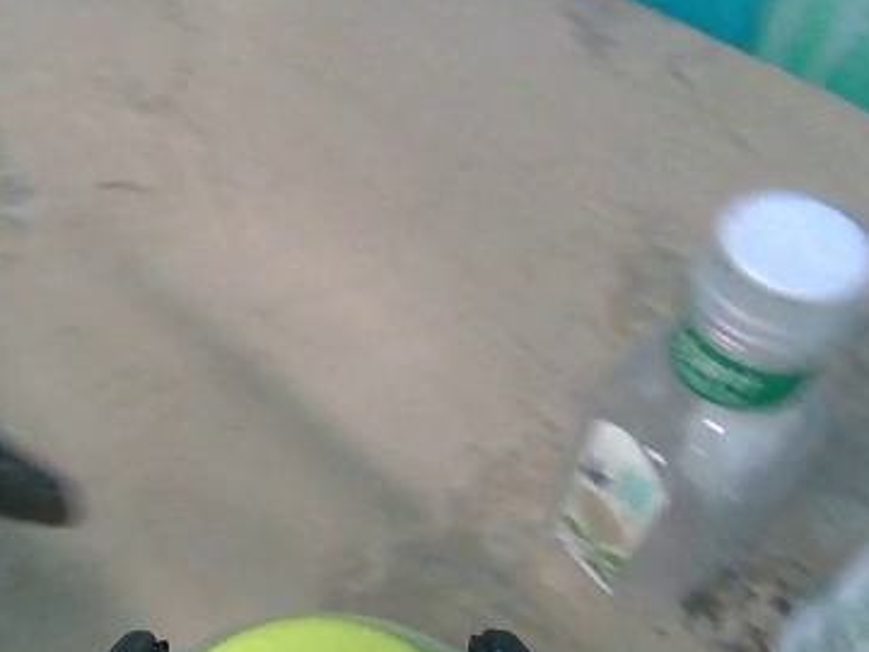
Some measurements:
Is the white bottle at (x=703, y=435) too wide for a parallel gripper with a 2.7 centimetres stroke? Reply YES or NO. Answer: YES
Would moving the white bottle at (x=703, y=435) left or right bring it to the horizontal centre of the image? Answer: left
